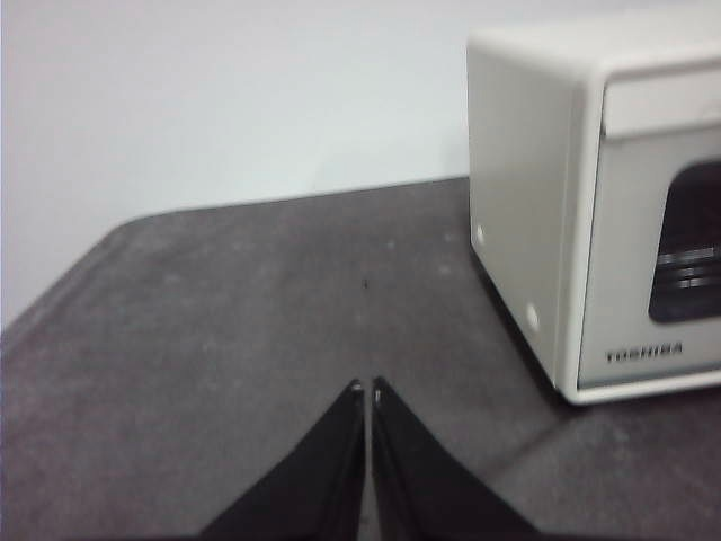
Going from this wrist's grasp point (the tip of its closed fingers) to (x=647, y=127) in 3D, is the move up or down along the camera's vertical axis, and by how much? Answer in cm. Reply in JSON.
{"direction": "up", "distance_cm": 8.5}

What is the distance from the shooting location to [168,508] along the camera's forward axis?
0.29 meters

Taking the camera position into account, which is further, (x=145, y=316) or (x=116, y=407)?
(x=145, y=316)

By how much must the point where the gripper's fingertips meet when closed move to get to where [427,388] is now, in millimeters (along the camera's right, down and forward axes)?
(40, 53, 215)

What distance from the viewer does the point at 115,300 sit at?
0.52 m

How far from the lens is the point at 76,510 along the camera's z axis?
0.960 feet

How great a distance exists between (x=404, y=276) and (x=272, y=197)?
314 mm

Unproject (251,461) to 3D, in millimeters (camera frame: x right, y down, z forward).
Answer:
(-71, 115, 309)

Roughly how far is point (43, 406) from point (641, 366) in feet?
1.32

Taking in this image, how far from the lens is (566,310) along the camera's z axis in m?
0.26

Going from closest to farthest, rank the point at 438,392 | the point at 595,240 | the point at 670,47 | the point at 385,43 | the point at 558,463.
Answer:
1. the point at 670,47
2. the point at 595,240
3. the point at 558,463
4. the point at 438,392
5. the point at 385,43

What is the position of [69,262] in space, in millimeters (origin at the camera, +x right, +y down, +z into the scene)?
(-441, -13, 757)

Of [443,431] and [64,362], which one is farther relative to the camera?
[64,362]

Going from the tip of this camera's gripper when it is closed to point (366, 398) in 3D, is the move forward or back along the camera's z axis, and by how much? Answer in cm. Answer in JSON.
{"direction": "back", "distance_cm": 2.8}

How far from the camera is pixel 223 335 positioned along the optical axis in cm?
43.7

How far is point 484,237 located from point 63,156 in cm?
58.6

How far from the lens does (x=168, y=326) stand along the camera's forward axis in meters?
0.46

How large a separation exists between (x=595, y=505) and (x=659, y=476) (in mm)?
41

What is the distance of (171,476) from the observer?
30.7cm

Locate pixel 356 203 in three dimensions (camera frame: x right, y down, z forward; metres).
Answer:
(-0.017, -0.091, 0.682)

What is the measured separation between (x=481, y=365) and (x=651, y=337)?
0.12 metres

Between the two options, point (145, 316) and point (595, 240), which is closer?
point (595, 240)

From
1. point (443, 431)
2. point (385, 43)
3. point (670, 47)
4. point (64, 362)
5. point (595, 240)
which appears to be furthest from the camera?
point (385, 43)

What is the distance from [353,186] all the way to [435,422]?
46.4cm

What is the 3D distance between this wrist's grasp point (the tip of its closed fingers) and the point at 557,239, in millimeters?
158

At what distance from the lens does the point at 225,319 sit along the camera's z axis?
1.509 ft

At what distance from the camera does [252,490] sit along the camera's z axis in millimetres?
75
